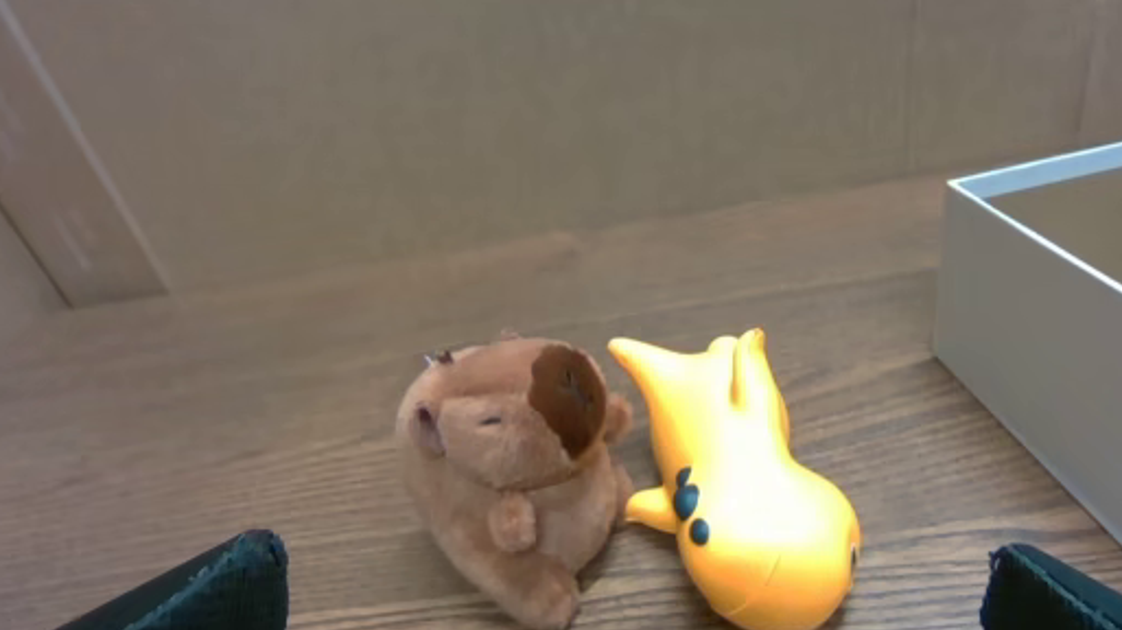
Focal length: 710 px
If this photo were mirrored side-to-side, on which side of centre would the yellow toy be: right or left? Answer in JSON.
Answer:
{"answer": "left"}
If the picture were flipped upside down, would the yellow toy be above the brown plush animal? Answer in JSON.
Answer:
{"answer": "yes"}
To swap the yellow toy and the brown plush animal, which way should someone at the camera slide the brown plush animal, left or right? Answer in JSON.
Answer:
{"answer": "right"}
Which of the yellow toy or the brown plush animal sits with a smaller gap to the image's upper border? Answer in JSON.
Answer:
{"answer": "the brown plush animal"}
